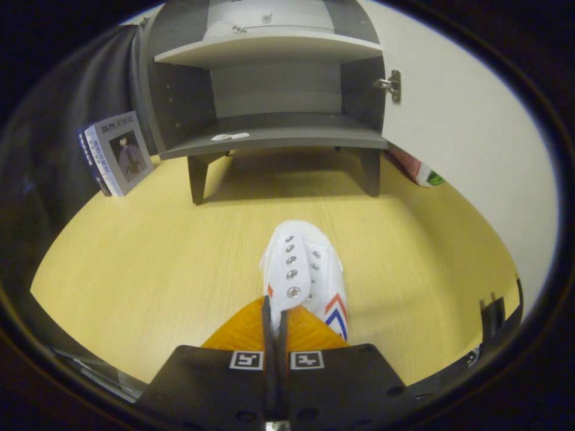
> Depth estimate for the grey shoe cabinet at column 272, row 96, please. (in cm) Reply in plain English.
Depth: 43 cm.
> Is the book at column 119, row 152 at less than 15 cm from the camera? True or false?
False.
> The grey shoe cabinet at column 272, row 96 is how far from the book at column 119, row 152, in cm? Reply in plain English.
That's roughly 43 cm.
> Let me know the depth of point column 432, row 176. (in cm) Reply in plain English.
Close to 35 cm.
> Say the depth of point column 368, row 215. (in cm) Reply in plain English.
The depth is 30 cm.
> Between point column 294, row 154 and point column 232, row 198, what's closest to the camera? Reply in plain English.
I'd say point column 232, row 198.
